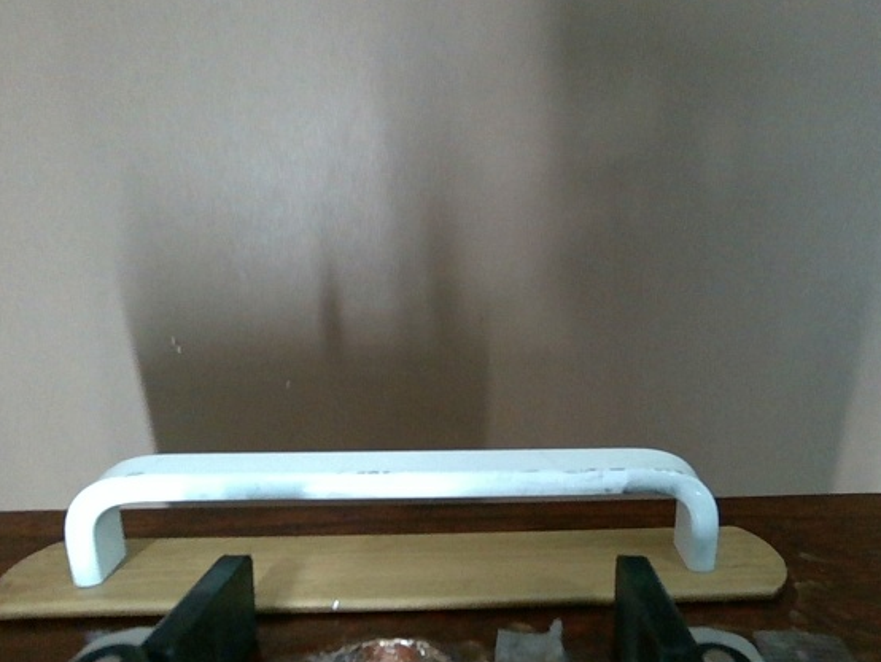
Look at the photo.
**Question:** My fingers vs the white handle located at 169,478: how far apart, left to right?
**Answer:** 2.7 inches left.

